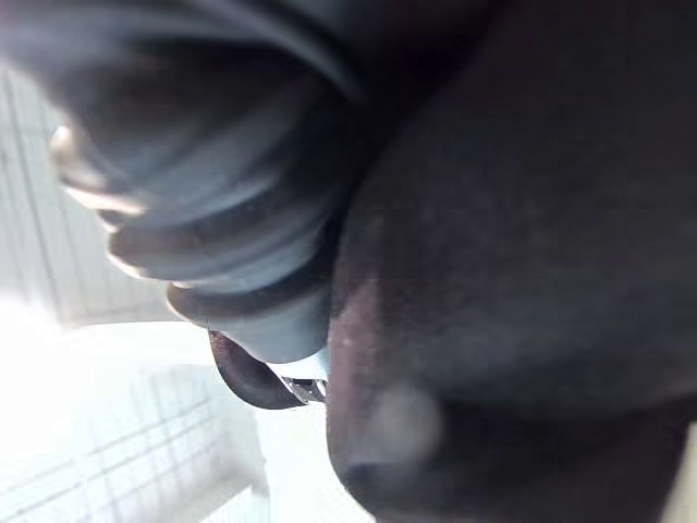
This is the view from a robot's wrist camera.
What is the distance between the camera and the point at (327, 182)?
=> Maybe 6.4cm.
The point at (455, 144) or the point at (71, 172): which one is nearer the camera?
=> The point at (71, 172), I think.
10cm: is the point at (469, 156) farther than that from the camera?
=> No
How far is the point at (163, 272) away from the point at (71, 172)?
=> About 2.3cm apart.
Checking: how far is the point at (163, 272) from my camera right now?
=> Roughly 6.6cm.
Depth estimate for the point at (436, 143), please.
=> 8.5cm from the camera.
